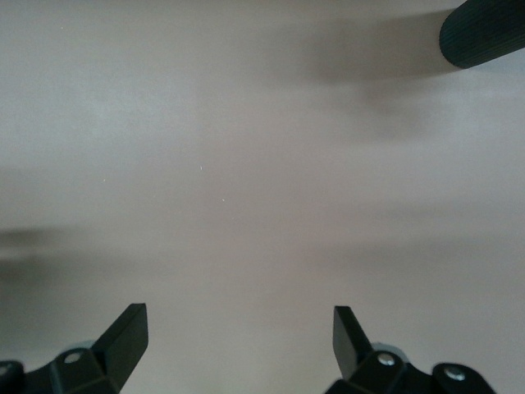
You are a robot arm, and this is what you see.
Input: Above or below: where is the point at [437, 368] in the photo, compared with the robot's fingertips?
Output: Below.
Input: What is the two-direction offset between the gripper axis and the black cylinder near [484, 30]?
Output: Right by 11 inches, then up by 9 inches.
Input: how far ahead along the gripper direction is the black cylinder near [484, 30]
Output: 10 inches.
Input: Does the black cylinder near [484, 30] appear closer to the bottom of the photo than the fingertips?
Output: No.
